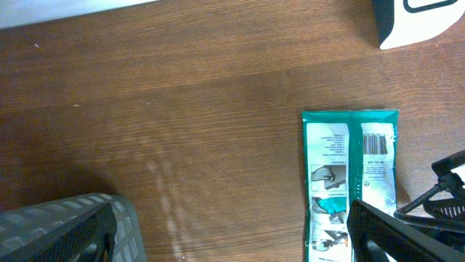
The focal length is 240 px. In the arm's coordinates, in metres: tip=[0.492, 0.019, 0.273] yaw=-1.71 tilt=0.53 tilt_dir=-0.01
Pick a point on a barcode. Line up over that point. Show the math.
Barcode: at (375, 148)
Where the gripper would land: (246, 164)
Error right in the image ≈ 0.190 m
Error up in the image ≈ 0.027 m
Image right, in the arm's axes = (cos(yaw), sin(yaw)) = (cos(-1.71), sin(-1.71)) = (-0.139, -0.990)
Image up, in the arm's axes = (-sin(yaw), cos(yaw)) = (0.990, -0.139)
Move = error right × image right + error up × image up = 0.190 × (-0.139, -0.990) + 0.027 × (0.990, -0.139) = (0.000, -0.192) m
Goal = tip + move = (0.492, 0.019) + (0.000, -0.192) = (0.492, -0.173) m
Length of the move = √(0.000² + (-0.192)²) = 0.192 m
Lined up already (within 0.02 m)? 0.192 ≥ 0.02, so no
